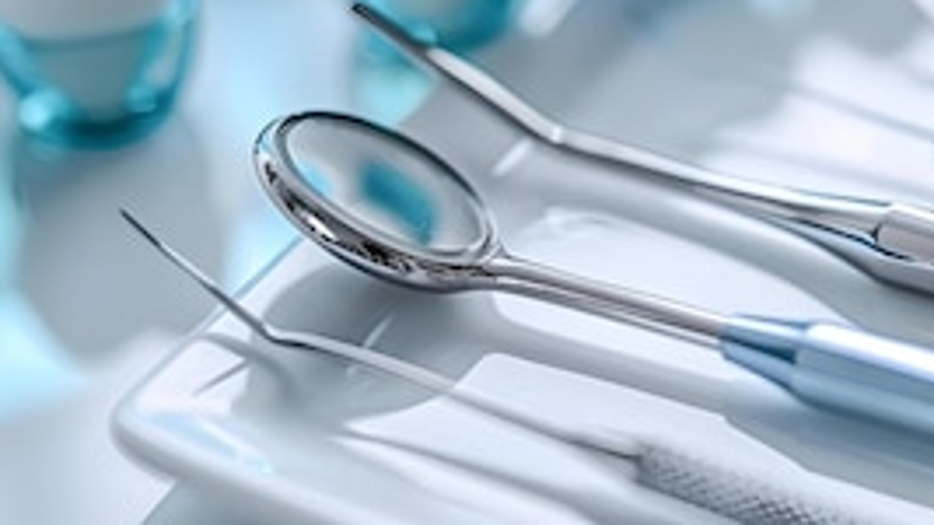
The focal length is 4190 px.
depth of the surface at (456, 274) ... 33.9 cm
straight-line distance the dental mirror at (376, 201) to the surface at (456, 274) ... 1.0 cm
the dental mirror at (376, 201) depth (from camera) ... 34.4 cm
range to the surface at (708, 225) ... 35.2 cm
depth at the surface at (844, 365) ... 32.4 cm
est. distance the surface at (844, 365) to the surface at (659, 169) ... 3.7 cm
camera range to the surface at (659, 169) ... 35.4 cm
